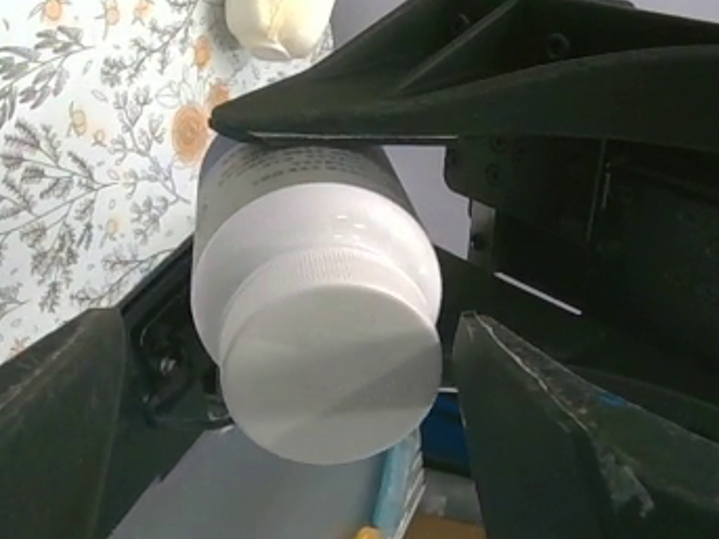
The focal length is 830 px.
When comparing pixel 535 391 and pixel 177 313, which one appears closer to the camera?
pixel 535 391

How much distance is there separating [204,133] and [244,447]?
10.23 inches

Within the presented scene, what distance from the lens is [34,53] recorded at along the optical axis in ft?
1.335

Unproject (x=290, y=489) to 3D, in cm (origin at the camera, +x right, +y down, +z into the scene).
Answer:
(-6.3, 19.8, 74.8)

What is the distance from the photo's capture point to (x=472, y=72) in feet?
0.633

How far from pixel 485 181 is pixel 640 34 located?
0.062 metres

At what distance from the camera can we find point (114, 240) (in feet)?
1.582

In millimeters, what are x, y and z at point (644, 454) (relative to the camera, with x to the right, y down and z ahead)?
(29, 19, 87)

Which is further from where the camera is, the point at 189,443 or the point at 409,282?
the point at 189,443

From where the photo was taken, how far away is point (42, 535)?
0.104 meters

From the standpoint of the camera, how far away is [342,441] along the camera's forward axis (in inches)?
5.97

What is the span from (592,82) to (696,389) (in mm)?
75

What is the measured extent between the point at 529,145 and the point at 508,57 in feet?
0.085

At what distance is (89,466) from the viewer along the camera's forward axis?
12.6cm

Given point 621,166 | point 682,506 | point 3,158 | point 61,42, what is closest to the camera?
point 682,506

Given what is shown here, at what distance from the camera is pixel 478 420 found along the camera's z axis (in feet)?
0.446

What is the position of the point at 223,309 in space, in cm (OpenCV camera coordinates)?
(-2.5, 0.7, 15.2)

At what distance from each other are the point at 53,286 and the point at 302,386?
33.5 cm

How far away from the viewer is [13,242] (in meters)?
0.410

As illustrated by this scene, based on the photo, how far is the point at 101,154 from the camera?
463mm

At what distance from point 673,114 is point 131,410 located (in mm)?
423

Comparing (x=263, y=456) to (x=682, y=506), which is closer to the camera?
(x=682, y=506)

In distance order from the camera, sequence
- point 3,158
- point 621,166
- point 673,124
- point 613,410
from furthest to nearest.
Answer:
1. point 3,158
2. point 621,166
3. point 673,124
4. point 613,410
